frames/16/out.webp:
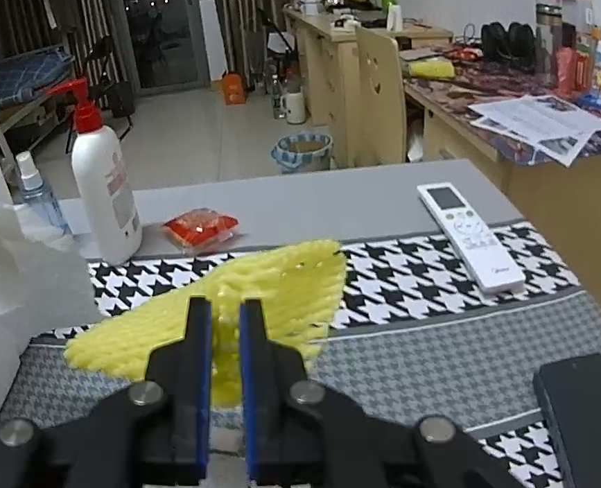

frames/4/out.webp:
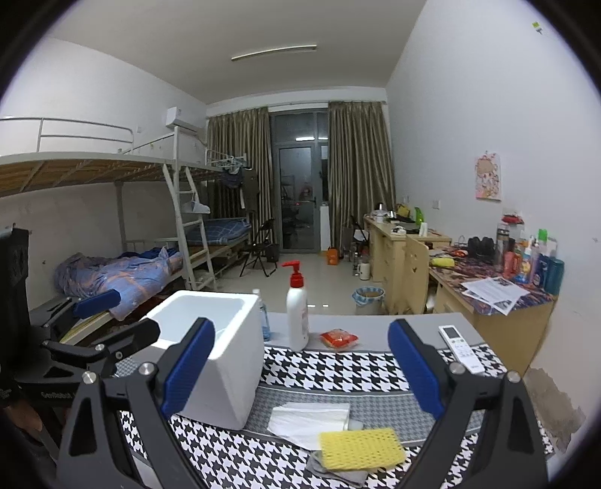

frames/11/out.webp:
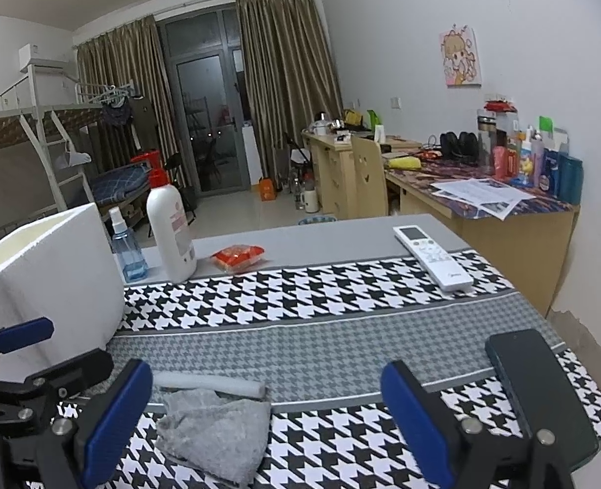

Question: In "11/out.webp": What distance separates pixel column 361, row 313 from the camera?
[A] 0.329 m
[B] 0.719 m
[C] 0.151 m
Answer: A

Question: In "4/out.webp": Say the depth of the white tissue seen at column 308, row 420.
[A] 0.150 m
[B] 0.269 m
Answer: B

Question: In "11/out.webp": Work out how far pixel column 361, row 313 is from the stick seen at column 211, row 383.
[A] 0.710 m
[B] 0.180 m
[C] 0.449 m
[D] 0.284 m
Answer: B

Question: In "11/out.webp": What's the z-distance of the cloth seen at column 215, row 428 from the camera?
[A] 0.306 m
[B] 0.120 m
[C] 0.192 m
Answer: C

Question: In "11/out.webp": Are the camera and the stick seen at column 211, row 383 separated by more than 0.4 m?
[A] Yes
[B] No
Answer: B

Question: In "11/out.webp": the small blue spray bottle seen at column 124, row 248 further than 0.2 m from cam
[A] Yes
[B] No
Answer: A

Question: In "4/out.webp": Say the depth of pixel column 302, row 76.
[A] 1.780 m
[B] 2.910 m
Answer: B

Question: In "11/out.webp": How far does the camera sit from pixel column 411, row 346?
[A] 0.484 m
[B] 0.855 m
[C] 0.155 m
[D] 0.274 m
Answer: D

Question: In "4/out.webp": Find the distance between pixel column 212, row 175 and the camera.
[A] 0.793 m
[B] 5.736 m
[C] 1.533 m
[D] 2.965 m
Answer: D

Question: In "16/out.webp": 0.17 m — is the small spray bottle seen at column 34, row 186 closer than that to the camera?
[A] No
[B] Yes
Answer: A

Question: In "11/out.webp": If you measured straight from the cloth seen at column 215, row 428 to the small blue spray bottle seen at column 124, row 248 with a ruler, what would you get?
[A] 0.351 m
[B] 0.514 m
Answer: A

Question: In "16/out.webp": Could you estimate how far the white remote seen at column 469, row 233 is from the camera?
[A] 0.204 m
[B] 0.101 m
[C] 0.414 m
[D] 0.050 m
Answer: C

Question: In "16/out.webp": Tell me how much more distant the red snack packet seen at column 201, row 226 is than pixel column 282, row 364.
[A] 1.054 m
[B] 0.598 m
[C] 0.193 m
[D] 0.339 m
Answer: D

